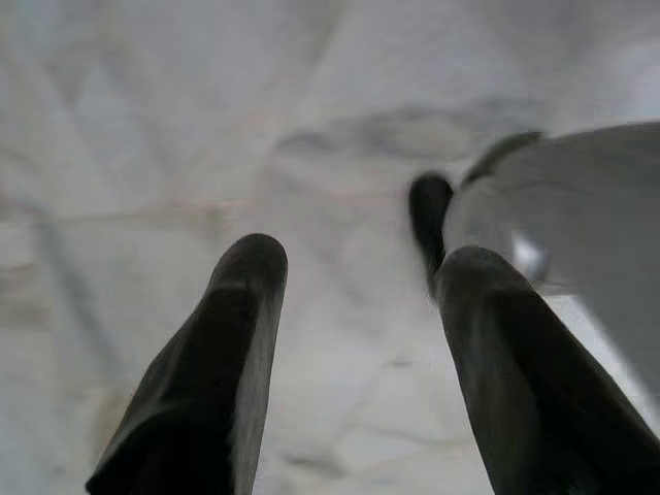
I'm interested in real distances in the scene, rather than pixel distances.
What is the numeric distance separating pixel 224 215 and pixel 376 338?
31.4 cm

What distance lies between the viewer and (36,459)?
87.7cm

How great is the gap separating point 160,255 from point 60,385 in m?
0.358

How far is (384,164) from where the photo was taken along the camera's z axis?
60.1 cm

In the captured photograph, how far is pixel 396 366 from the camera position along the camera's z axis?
0.663 metres

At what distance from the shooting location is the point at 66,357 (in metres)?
0.829

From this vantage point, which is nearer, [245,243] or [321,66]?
[245,243]

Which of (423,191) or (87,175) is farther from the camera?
(87,175)

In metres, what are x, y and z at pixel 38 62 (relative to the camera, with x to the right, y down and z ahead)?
(-0.561, -0.359, 0.797)

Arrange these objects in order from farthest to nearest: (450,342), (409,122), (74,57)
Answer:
(74,57) > (409,122) > (450,342)

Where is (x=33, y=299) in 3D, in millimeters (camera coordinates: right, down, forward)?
(-590, 100, 825)

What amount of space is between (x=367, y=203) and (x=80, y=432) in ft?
2.466

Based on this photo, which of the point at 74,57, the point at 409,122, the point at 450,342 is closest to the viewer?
the point at 450,342

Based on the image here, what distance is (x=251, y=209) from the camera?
0.654m

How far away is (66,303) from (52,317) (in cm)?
4.3

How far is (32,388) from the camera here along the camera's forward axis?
849mm

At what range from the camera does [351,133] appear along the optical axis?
59.9cm

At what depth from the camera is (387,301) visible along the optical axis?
0.641 m

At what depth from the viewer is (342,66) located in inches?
22.97

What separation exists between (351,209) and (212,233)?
24.2cm

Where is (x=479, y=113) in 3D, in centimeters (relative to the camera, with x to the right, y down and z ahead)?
(20.3, -18.5, 57.0)

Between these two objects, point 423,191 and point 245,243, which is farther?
point 423,191
